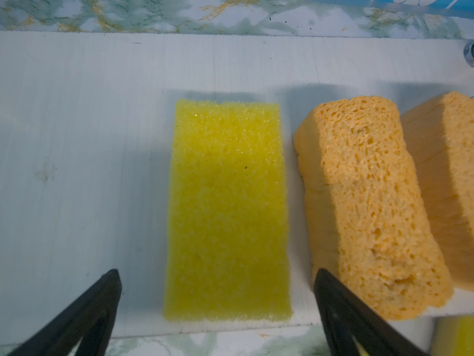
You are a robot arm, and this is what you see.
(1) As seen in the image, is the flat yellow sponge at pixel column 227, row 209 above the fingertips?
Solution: Yes.
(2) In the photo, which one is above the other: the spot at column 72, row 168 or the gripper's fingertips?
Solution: The spot at column 72, row 168 appears above the gripper's fingertips in the photo.
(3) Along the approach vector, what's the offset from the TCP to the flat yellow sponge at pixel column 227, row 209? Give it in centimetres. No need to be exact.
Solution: Around 3 centimetres to go.
